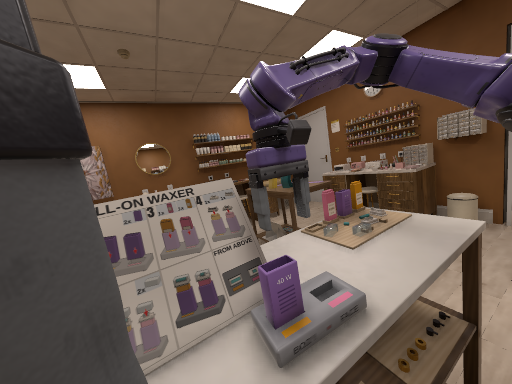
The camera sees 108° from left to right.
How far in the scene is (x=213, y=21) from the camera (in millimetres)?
1738

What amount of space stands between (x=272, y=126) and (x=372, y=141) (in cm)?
343.0

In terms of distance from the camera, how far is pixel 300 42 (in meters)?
2.283

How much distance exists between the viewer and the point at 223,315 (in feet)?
1.162

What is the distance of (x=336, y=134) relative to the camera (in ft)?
12.062

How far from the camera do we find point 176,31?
178.1 centimetres

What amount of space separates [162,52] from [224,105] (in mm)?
1873

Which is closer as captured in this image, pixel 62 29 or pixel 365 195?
pixel 62 29

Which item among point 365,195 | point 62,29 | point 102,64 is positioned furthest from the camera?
point 365,195

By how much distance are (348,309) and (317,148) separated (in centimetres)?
420.0

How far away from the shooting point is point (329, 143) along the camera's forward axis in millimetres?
3859

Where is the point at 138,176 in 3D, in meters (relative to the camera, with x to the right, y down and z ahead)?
(-2.002, -0.264, 3.192)

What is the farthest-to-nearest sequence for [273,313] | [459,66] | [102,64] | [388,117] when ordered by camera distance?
1. [388,117]
2. [102,64]
3. [459,66]
4. [273,313]

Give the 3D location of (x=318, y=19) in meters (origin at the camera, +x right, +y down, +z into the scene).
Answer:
(0.649, -1.791, 1.945)

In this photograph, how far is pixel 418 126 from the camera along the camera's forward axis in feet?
8.368

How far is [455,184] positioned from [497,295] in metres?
1.647

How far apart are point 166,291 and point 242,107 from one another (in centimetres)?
421.9

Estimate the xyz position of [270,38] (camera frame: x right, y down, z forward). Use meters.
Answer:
(0.164, -1.732, 2.114)

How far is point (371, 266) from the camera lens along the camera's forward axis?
45.5 centimetres

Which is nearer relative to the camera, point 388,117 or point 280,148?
point 280,148

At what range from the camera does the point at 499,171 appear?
205.6 centimetres

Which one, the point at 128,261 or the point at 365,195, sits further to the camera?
the point at 365,195

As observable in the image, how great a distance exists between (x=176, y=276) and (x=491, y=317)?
1.836 m
